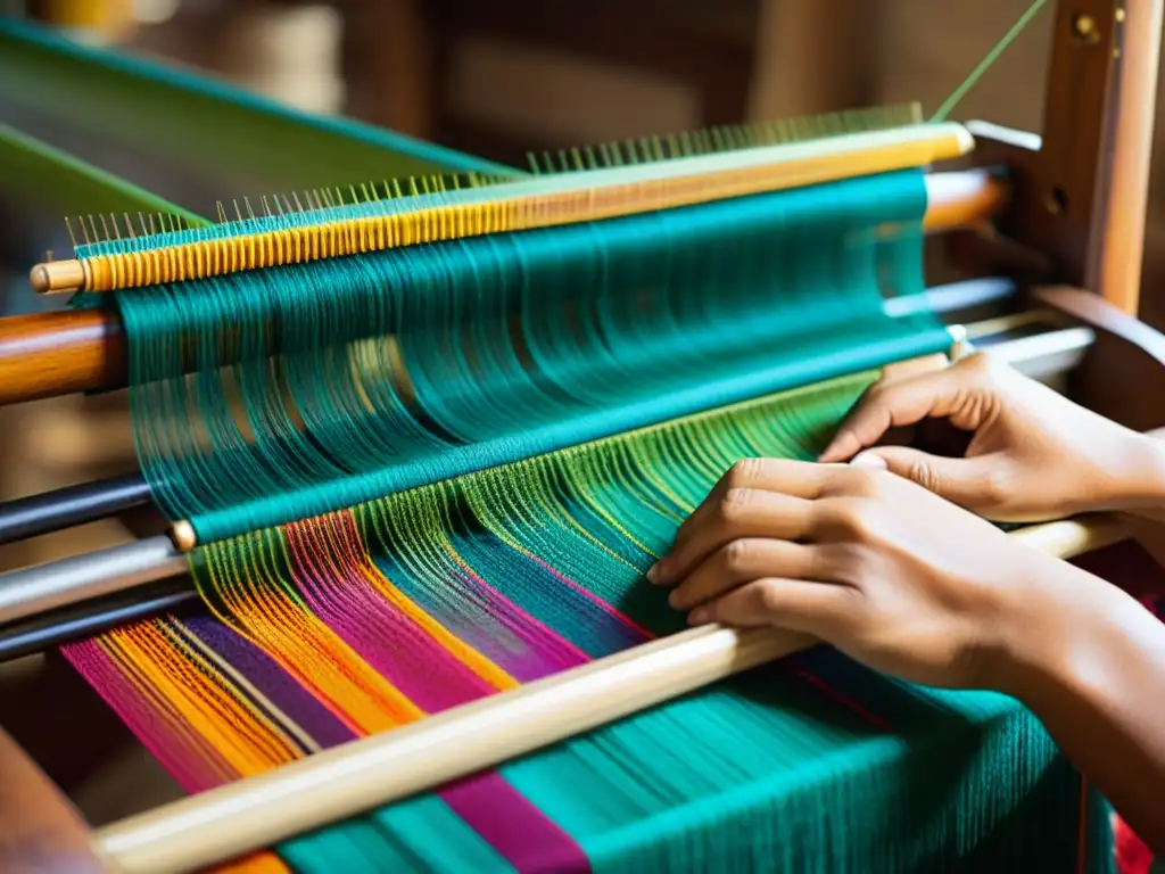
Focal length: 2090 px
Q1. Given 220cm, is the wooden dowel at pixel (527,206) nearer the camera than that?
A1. Yes.

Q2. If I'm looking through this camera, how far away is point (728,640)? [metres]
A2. Point (728,640) has a depth from the camera of 0.857m.

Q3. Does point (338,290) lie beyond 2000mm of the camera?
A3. No.

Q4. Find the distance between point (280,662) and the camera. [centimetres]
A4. Along the camera's viewing axis, point (280,662) is 87.3cm out.

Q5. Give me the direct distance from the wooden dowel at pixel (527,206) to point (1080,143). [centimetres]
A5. The 3D distance between the wooden dowel at pixel (527,206) and point (1080,143) comes to 34.8cm.

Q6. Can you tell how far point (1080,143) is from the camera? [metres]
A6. The z-distance from the camera to point (1080,143) is 1.166m.

